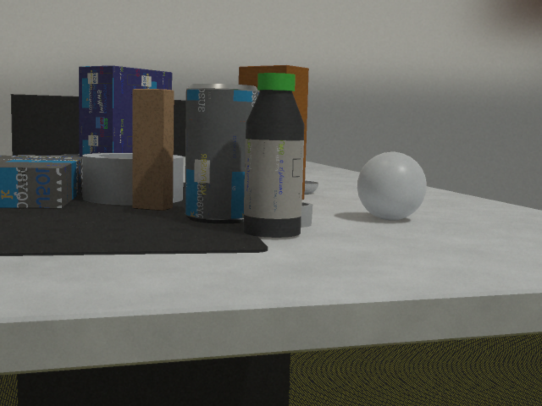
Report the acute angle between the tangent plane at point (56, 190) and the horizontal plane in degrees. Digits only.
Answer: 90
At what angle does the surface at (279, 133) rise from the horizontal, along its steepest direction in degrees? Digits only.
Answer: 90
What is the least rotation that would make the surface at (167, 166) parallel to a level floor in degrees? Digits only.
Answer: 90
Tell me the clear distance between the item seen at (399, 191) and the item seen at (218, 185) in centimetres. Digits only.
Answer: 10.1
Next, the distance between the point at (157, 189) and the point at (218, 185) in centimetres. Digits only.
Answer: 10.1
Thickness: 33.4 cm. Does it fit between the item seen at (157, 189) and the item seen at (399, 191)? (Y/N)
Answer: N.
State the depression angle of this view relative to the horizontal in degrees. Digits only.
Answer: 7
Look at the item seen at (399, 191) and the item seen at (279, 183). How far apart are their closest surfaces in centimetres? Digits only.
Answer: 9.7
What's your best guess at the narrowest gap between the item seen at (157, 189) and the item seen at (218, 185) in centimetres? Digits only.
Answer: 3.9
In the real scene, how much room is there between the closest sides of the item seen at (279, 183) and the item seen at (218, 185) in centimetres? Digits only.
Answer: 2.4
